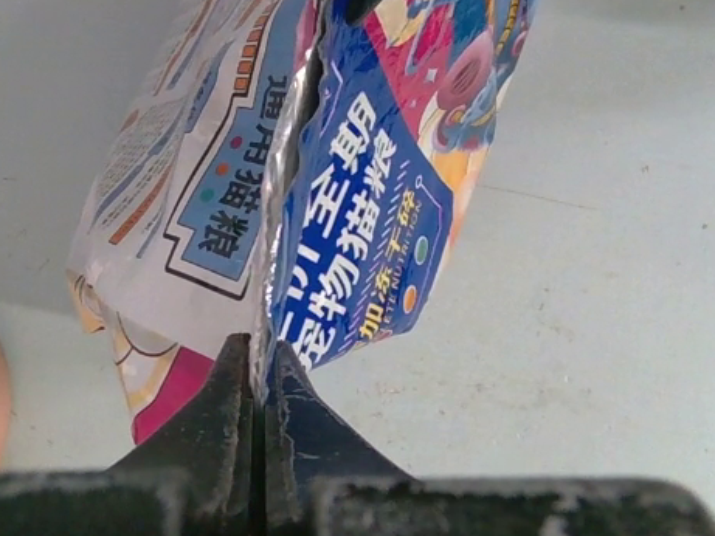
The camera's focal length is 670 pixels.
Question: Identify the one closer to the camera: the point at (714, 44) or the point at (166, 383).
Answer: the point at (166, 383)

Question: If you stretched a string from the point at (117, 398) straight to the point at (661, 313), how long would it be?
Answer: roughly 32.2 cm

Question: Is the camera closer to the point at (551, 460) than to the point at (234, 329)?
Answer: no

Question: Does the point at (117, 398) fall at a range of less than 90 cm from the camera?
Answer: yes

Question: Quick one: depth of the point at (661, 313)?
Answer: roughly 39.4 cm

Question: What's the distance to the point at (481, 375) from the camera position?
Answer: roughly 39.3 cm

